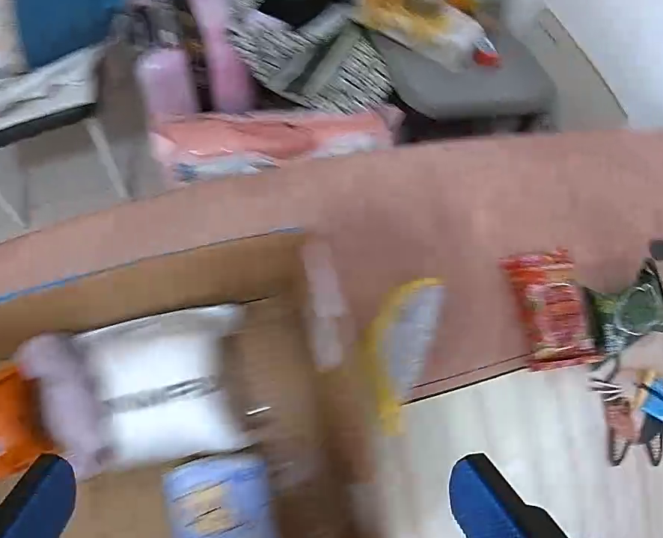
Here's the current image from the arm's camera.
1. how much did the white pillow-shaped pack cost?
i can't tell its price from the photo.
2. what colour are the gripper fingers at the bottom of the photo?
they're blue and black.
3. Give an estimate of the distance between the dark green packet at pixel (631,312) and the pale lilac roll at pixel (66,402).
The vector from the dark green packet at pixel (631,312) to the pale lilac roll at pixel (66,402) has a length of 51.4 cm.
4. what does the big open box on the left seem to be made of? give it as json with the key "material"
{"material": "cardboard"}
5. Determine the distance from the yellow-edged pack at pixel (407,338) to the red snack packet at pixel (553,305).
In the real scene, the yellow-edged pack at pixel (407,338) and the red snack packet at pixel (553,305) are separated by 15.1 cm, point to point.
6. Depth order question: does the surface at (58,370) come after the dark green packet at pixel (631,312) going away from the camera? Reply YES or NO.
NO
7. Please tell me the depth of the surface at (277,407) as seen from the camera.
Relative to the camera, the surface at (277,407) sits at a depth of 35.2 cm.
